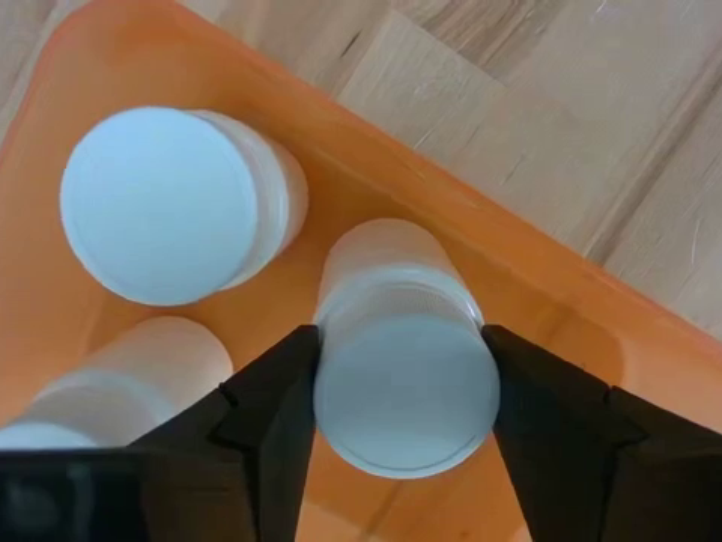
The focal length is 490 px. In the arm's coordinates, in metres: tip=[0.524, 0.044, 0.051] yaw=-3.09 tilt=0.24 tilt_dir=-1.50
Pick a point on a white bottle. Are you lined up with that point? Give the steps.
White bottle: pixel (403, 375)
Spot straight below the gripper: (411, 353)
Error right in the picture ≈ -0.003 m
Error up in the picture ≈ 0.001 m
Picture right, in the arm's axes = (cos(yaw), sin(yaw)) = (cos(-3.09), sin(-3.09)) = (-0.999, -0.052)
Picture up, in the arm's axes = (-sin(yaw), cos(yaw)) = (0.052, -0.999)
Move = error right * picture right + error up * picture up = -0.003 * (-0.999, -0.052) + 0.001 * (0.052, -0.999) = (0.003, -0.001) m
Goal = tip + move = (0.524, 0.044) + (0.003, -0.001) = (0.527, 0.043) m
Distance to move = sqrt(0.003^2 + (-0.001)^2) = 0.003 m
Lined up (within 0.02 m)? 0.003 < 0.02, so yes
